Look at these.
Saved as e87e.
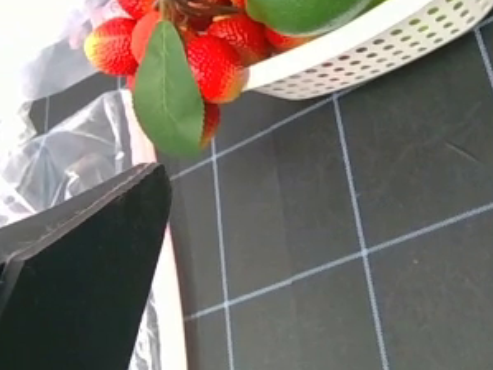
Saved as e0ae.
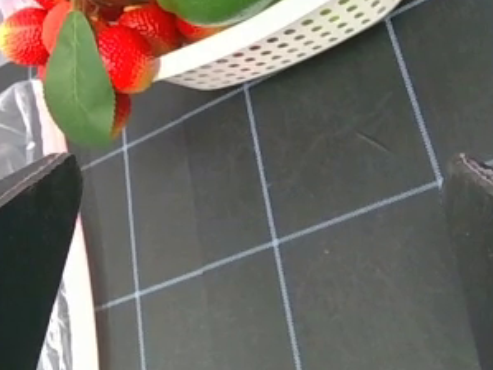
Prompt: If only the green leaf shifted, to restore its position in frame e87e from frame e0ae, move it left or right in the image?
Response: right

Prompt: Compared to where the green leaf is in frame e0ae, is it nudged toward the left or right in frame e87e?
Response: right

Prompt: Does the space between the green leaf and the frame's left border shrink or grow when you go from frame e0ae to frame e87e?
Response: grow

